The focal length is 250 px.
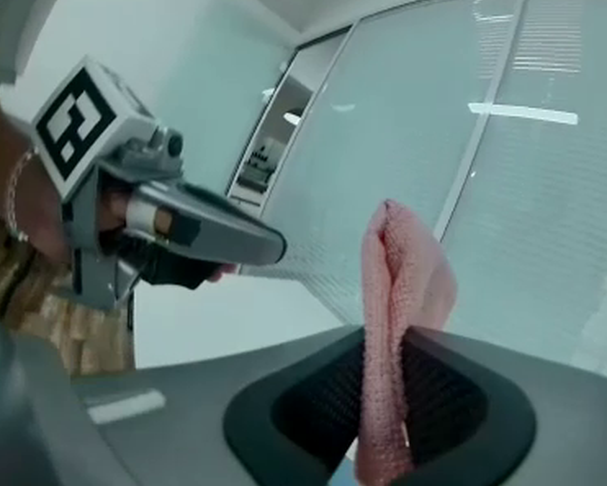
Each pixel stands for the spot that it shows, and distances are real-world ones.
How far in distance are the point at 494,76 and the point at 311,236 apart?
96.5 cm

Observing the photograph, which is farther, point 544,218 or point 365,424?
point 544,218

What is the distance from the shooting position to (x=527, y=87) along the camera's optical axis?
418 millimetres

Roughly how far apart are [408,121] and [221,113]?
6.125 ft

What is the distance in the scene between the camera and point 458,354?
0.073 meters

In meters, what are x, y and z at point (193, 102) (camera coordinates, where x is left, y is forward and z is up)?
(1.014, 1.974, 1.152)

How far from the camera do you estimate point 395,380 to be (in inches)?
3.95

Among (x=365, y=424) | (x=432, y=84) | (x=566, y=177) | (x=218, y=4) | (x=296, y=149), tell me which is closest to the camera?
(x=365, y=424)

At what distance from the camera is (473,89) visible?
1.853 ft

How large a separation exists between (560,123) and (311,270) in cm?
104.5

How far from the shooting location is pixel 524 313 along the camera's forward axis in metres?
0.418

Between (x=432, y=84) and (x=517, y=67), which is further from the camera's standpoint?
(x=432, y=84)

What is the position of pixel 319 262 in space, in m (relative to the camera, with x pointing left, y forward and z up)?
(-0.067, 1.061, -0.083)

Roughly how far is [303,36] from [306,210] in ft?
5.654

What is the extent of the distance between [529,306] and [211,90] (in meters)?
2.540

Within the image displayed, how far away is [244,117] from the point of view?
84.99 inches

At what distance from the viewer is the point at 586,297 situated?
0.304 metres

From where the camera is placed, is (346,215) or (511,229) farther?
(346,215)

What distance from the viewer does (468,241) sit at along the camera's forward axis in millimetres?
551

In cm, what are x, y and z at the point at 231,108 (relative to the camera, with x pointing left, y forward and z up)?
(70.6, 209.9, 116.5)

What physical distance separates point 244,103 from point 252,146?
1.303 ft

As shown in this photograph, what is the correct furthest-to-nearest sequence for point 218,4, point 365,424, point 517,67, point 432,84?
1. point 218,4
2. point 432,84
3. point 517,67
4. point 365,424

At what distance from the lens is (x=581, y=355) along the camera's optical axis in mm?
297
